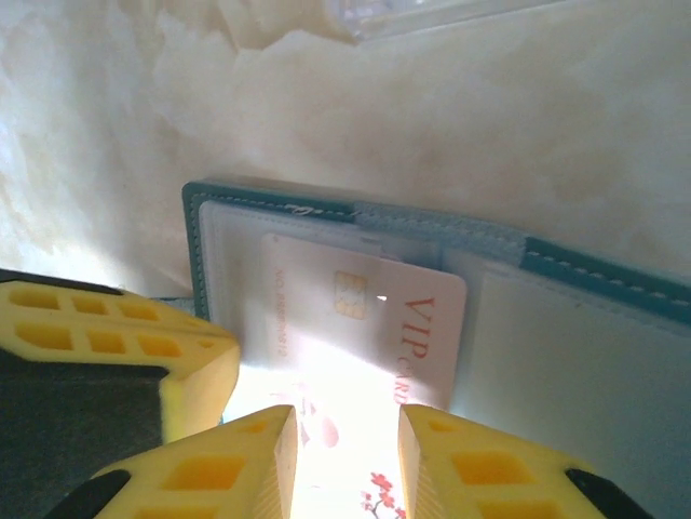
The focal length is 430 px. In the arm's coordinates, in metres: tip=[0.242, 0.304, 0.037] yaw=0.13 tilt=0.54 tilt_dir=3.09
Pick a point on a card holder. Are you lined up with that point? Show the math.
Card holder: at (574, 354)
Where the gripper would land: (382, 383)
Gap right in the picture ≈ 0.041 m
Gap up in the picture ≈ 0.017 m
Picture right, in the arm's axes = (cos(yaw), sin(yaw)) = (cos(0.13), sin(0.13)) = (0.992, 0.130)
Picture up, in the arm's axes = (-sin(yaw), cos(yaw)) = (-0.130, 0.992)
Move = gap right × picture right + gap up × picture up = 0.041 × (0.992, 0.130) + 0.017 × (-0.130, 0.992) = (0.038, 0.022) m
Target = tip + move = (0.242, 0.304) + (0.038, 0.022) = (0.280, 0.326) m
Length of the move = √(0.038² + 0.022²) = 0.044 m
Lined up (within 0.02 m)? 0.044 ≥ 0.02, so no
